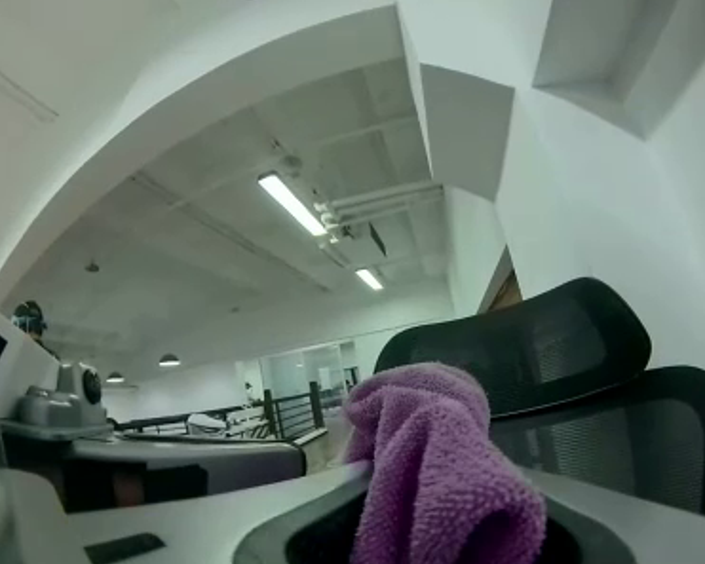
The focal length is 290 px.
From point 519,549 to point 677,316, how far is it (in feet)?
1.436

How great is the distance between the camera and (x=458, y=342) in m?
0.402

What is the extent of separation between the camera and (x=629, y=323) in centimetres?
21.2

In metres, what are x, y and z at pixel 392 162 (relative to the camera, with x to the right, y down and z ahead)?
(0.368, -1.255, 2.954)

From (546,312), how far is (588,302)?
0.065m

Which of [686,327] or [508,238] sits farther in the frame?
[508,238]

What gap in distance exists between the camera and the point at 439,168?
81.8 cm

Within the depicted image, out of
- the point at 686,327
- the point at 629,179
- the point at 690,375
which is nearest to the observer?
the point at 690,375

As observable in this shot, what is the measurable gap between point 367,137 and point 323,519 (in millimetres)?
3026

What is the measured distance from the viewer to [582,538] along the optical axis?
3.5 cm

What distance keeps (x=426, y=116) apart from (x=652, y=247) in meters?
0.578

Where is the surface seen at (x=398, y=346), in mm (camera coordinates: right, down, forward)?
(67, 98, 427)

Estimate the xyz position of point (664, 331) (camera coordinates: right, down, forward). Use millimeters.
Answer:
(405, 52, 231)

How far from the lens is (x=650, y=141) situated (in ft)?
0.969

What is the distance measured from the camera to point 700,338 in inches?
7.99

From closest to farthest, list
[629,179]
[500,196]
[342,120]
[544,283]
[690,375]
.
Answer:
1. [690,375]
2. [629,179]
3. [544,283]
4. [500,196]
5. [342,120]

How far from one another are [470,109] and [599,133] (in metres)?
0.281

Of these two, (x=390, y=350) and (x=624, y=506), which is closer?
(x=624, y=506)

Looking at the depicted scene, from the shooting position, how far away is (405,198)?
3.075 m

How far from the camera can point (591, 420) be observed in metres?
0.236

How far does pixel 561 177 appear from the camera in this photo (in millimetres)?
345

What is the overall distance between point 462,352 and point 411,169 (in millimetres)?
3013

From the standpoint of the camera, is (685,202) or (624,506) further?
(685,202)
